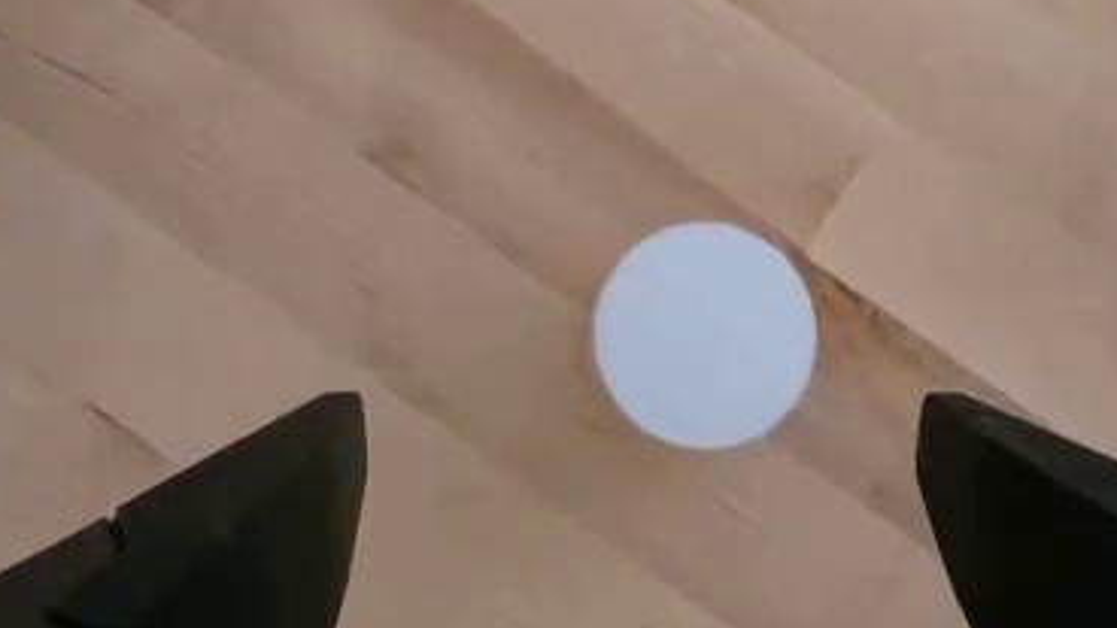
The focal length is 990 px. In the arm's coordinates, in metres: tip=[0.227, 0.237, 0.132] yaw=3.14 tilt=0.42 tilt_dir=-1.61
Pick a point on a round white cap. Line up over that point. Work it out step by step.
Round white cap: at (705, 320)
Going straight down, the gripper lands at: (610, 381)
Offset right in the image ≈ 0.019 m
Offset up in the image ≈ 0.012 m
Image right, in the arm's axes = (cos(yaw), sin(yaw)) = (cos(3.14), sin(3.14)) = (-1.000, 0.002)
Image up, in the arm's axes = (-sin(yaw), cos(yaw)) = (-0.002, -1.000)
Move = offset right × image right + offset up × image up = 0.019 × (-1.000, 0.002) + 0.012 × (-0.002, -1.000) = (-0.019, -0.012) m
New position = tip + move = (0.227, 0.237) + (-0.019, -0.012) = (0.208, 0.225) m
Distance to move = √((-0.019)² + (-0.012)²) = 0.022 m
Already lined up (within 0.02 m)? 0.022 ≥ 0.02, so no
